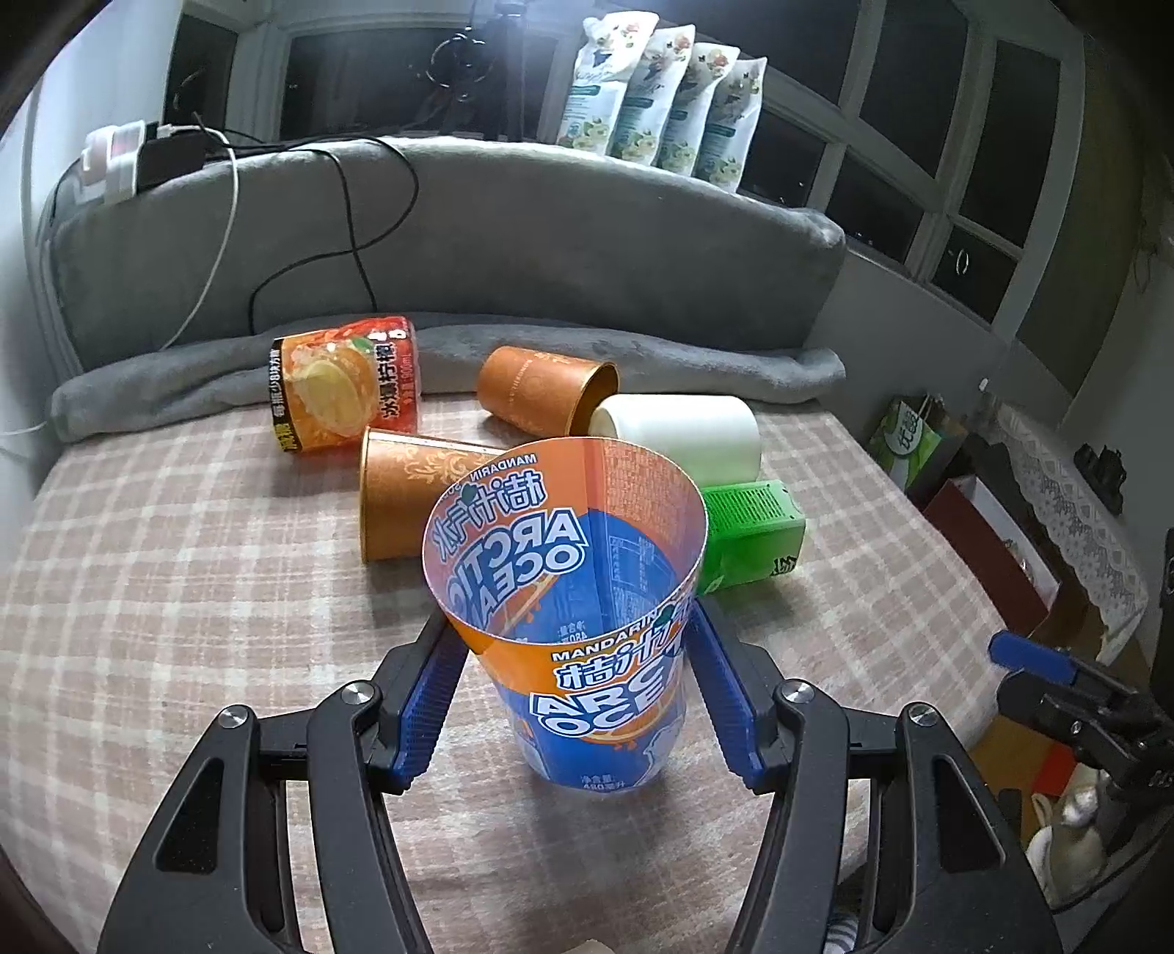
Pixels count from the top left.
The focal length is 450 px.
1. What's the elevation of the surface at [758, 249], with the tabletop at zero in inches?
5.7 inches
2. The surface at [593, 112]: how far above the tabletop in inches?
9.9 inches
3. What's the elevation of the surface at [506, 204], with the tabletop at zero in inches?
5.8 inches
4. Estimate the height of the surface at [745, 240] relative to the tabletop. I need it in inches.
6.0 inches
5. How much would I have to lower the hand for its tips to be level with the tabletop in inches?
3.4 inches
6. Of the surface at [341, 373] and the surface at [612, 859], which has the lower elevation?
the surface at [612, 859]
